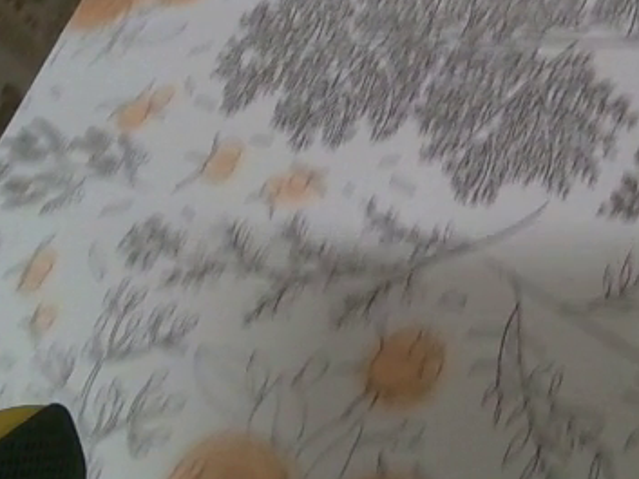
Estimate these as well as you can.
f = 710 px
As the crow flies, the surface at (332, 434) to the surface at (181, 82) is 14.1 cm.
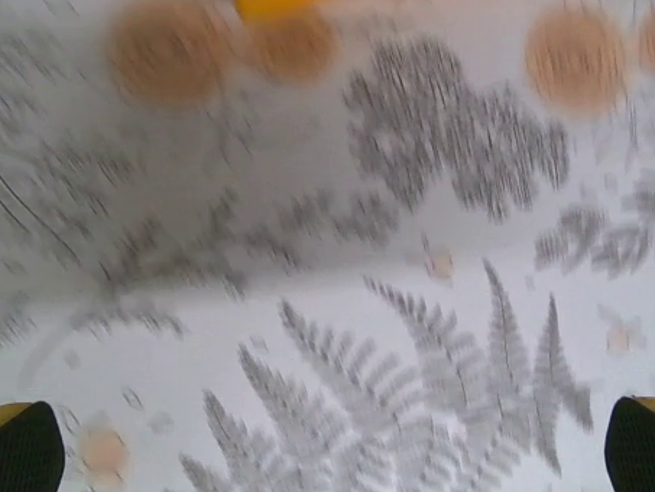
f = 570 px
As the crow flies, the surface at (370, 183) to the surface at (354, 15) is 5.9 cm.
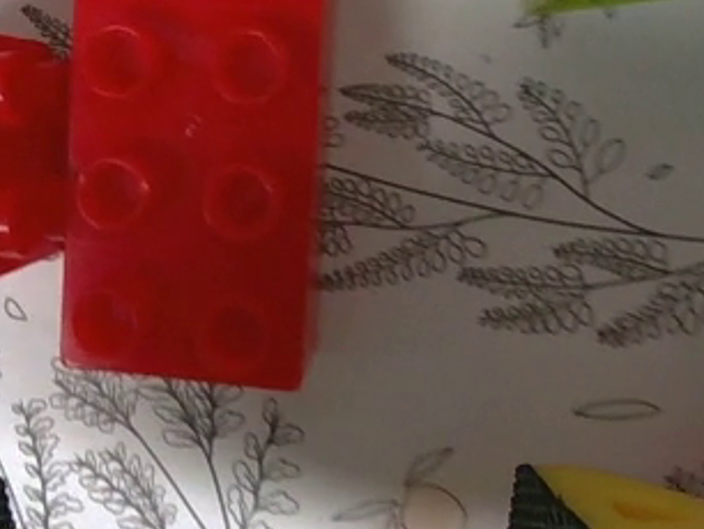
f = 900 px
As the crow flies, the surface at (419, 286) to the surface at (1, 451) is 6.9 cm.
